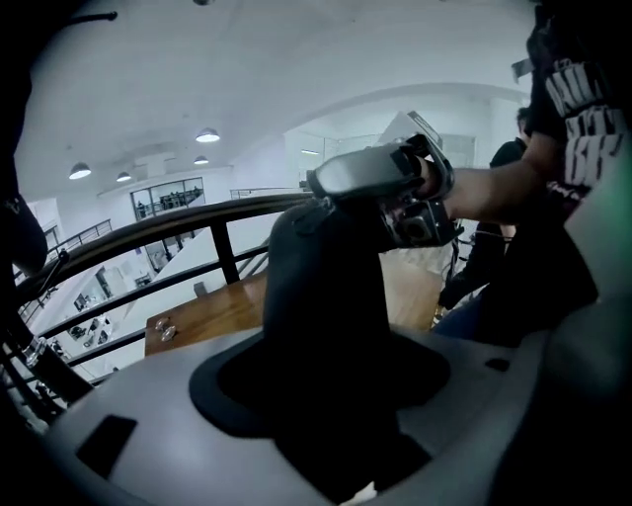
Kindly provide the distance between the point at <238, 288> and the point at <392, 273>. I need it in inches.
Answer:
My estimate is 24 in.
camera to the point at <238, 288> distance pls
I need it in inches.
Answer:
Close to 19 in.
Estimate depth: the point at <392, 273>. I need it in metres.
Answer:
0.61 m, roughly.
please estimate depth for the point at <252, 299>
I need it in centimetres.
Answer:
Roughly 44 cm.
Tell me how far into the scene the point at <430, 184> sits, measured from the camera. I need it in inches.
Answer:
4 in.
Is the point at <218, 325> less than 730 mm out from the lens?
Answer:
yep
